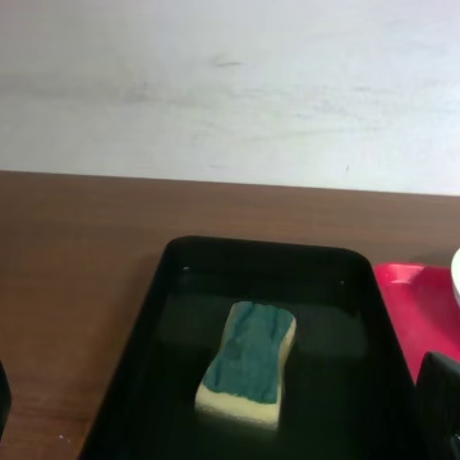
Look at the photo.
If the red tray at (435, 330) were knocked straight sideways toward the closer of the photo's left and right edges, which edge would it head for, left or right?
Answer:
Right.
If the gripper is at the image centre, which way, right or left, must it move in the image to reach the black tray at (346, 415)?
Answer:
Right.
